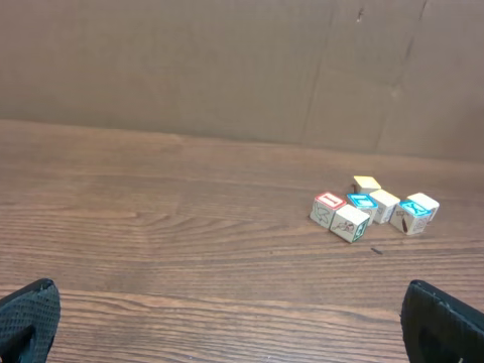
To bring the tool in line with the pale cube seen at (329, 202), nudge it right.
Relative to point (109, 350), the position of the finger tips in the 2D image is higher.
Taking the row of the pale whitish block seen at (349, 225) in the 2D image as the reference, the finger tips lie below it.
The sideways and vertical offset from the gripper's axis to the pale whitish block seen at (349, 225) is 143 millimetres right and 140 millimetres down.
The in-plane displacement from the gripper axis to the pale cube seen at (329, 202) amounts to 127 millimetres right and 128 millimetres down.
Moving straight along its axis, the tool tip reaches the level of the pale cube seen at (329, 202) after 283 millimetres.
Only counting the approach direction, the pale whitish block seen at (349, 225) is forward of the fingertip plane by 249 millimetres.
